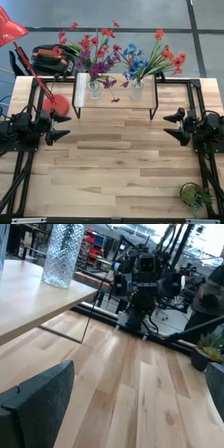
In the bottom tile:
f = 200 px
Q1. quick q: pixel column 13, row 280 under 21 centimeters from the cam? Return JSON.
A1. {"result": false}

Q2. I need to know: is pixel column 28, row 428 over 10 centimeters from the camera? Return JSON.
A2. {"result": false}

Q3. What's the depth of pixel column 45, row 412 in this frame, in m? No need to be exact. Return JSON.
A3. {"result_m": 0.08}

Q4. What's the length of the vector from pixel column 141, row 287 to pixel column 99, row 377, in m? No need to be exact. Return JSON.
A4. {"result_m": 0.28}

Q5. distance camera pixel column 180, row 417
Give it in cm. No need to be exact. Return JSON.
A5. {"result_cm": 39}

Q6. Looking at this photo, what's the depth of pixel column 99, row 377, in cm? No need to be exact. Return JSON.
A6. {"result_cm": 43}

